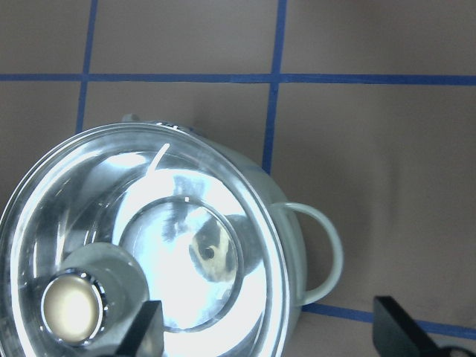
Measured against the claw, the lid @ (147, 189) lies left.
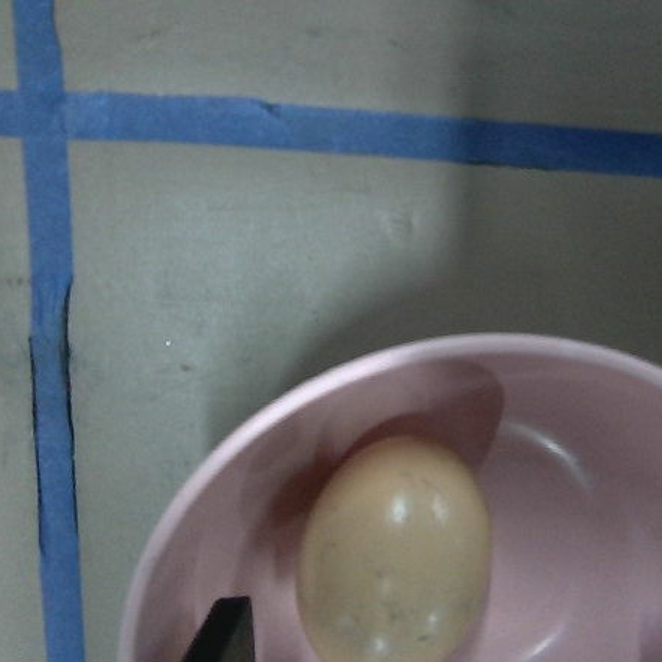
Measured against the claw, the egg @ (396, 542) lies left.
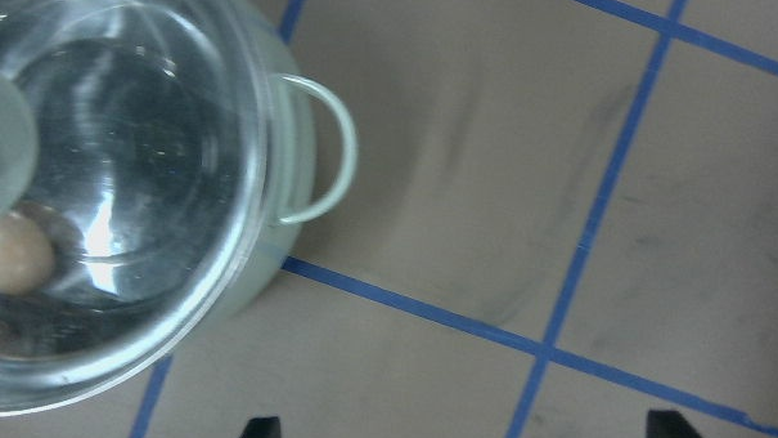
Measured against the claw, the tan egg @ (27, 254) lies left.
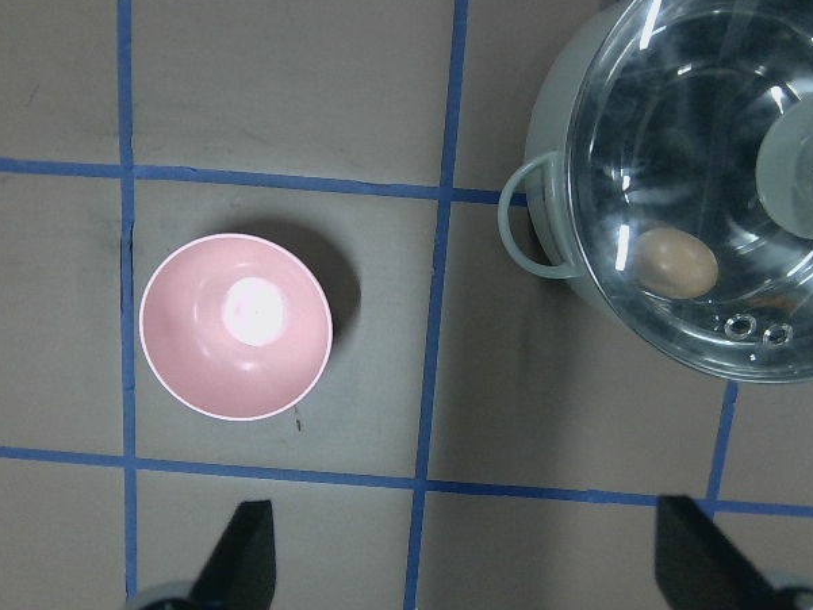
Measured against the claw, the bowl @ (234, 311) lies left.
